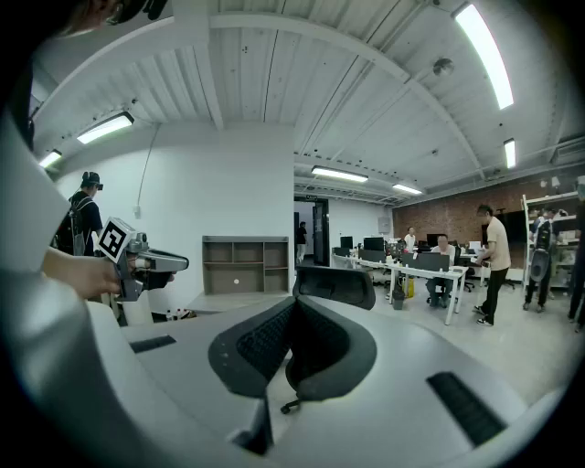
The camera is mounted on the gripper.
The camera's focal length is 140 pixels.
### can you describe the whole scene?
a wide, bright room with a white ceiling and long lights is seen past a pair of dark gripper jaws. on the left, someone wearing headgear stands near a hand-held device, and there's a low shelf unit against the white wall. on the right, several people are around white desks with monitors, with a brick wall and a white shelving rack behind them.

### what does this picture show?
it's a fisheye view of a bright office or workshop space with gripper jaws up front and people around desks in the background.

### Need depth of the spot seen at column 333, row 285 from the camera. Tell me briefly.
Estimated at 0.50m.

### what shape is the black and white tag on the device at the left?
it's square.

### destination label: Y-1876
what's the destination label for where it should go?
the destination label is Y-1876.

